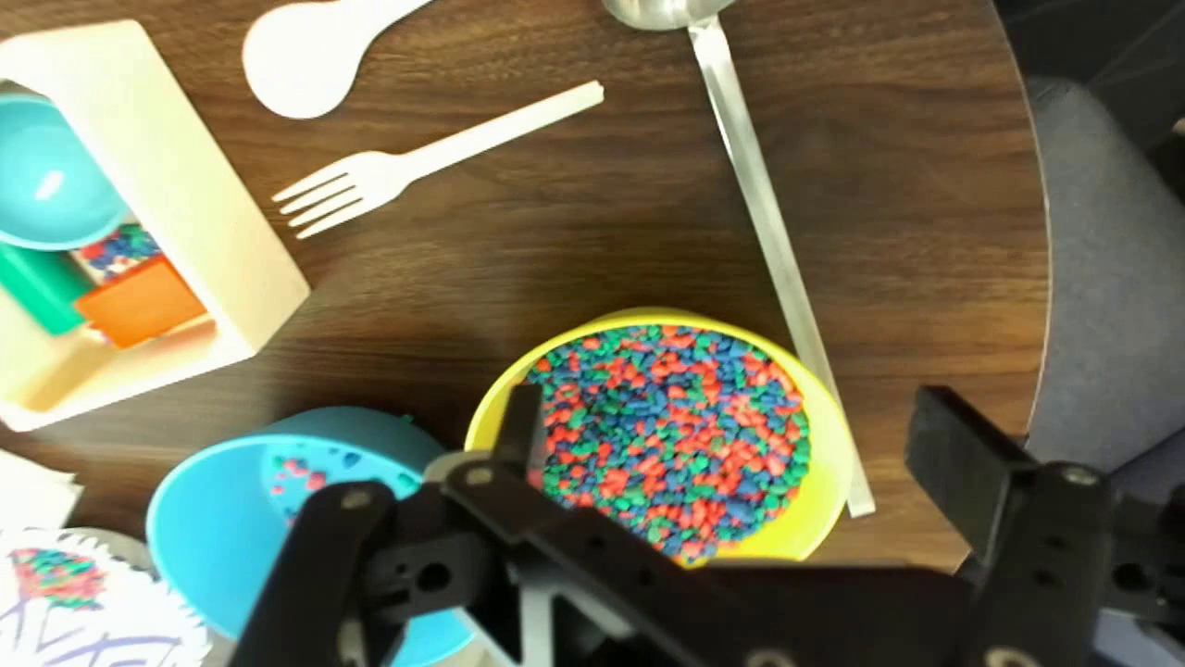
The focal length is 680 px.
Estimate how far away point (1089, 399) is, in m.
1.016
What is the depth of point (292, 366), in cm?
36.7
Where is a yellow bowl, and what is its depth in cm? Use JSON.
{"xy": [788, 538], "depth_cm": 33.2}
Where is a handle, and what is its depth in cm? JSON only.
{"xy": [470, 142], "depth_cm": 29.4}
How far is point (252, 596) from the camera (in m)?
0.393
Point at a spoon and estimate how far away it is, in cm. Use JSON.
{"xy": [709, 43], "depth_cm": 27.3}
